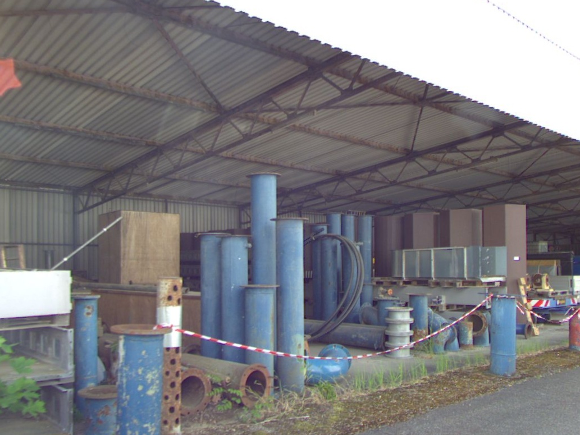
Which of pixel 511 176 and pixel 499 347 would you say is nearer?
pixel 499 347

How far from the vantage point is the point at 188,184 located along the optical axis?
20439 mm

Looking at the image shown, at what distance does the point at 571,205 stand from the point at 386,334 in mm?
30079

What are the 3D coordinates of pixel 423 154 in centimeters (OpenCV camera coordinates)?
(432, -197, 1908)

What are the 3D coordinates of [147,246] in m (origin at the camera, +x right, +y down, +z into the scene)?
(-3.51, 0.69, 13.46)

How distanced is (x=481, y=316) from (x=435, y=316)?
1.05 m

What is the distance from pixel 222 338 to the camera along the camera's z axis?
261 inches

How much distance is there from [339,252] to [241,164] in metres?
7.31

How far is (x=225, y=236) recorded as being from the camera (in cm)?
649

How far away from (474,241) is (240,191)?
37.0 feet

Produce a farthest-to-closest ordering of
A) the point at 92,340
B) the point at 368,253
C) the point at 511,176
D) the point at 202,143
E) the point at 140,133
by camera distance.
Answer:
the point at 511,176 > the point at 202,143 > the point at 140,133 > the point at 368,253 > the point at 92,340

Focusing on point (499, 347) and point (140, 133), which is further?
point (140, 133)

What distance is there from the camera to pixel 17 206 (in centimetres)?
1746

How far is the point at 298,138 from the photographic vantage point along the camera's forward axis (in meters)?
16.2

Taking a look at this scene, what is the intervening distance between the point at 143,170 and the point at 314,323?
9.59m

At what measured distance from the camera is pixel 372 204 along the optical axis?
28258 millimetres

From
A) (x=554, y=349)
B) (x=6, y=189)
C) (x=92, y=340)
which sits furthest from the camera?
(x=6, y=189)

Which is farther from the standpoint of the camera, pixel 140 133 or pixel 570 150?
pixel 570 150

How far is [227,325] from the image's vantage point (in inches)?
251

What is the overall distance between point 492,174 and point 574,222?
24.8m

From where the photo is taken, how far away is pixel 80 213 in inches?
748

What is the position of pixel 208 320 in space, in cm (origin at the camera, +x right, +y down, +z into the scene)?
(-100, 121, 666)

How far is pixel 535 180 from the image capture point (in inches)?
1020
